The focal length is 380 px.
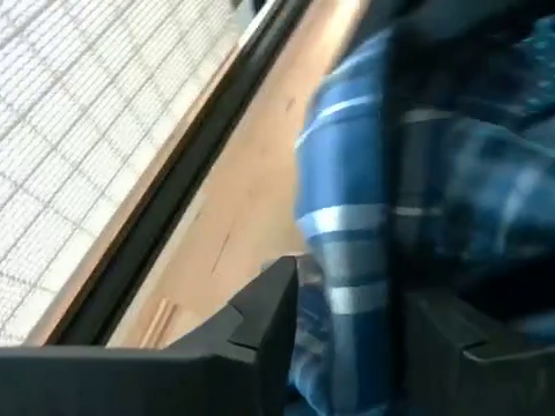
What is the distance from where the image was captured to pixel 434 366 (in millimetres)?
67

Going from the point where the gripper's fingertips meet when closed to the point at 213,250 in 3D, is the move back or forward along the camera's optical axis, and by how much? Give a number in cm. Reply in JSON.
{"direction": "forward", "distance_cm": 12.4}

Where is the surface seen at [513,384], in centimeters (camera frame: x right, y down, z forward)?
(3.0, 2.3, 4.5)

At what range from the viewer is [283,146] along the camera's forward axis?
26.1 centimetres

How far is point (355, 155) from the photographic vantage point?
0.083m

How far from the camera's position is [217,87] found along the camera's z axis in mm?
291

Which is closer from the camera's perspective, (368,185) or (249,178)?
(368,185)

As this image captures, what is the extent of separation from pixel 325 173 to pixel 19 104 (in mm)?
160

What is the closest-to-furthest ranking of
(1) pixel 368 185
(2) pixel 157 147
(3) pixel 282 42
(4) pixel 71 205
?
(1) pixel 368 185, (4) pixel 71 205, (2) pixel 157 147, (3) pixel 282 42

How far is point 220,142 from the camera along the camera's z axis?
27.3 cm

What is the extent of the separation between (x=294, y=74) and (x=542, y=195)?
0.235 m

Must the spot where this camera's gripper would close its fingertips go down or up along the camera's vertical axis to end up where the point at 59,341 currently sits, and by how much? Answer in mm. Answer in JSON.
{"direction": "down", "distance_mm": 53}

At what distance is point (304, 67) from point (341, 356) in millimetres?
259

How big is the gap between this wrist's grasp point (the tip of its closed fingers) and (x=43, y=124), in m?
0.166

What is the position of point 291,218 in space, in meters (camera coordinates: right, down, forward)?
(0.009, 0.007, 0.231)

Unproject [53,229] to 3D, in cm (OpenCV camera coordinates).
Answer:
(-12.2, 1.2, 21.4)

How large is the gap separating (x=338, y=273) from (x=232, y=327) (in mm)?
27

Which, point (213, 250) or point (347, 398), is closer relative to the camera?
point (347, 398)

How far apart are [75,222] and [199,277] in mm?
78

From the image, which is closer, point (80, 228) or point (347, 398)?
point (347, 398)

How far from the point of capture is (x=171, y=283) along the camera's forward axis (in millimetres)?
226

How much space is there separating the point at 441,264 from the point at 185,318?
159 mm

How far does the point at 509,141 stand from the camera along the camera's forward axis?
96 mm

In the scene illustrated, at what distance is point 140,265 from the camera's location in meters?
0.231

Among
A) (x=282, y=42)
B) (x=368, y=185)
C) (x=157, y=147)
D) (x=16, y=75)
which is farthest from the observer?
(x=282, y=42)

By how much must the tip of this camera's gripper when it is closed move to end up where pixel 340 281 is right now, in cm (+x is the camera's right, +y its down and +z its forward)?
(-0.5, -0.4, -2.7)

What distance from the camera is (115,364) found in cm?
3.5
